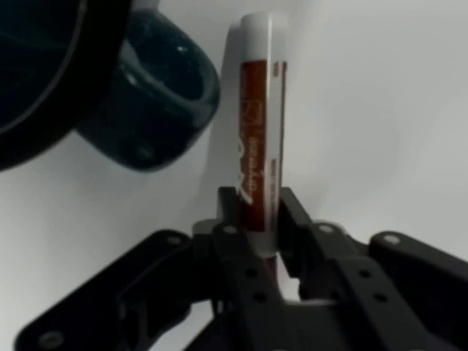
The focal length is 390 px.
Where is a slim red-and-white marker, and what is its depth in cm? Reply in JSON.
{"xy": [262, 24], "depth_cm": 13.8}
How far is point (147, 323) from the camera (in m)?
0.112
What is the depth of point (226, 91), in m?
0.168
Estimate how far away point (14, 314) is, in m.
0.258
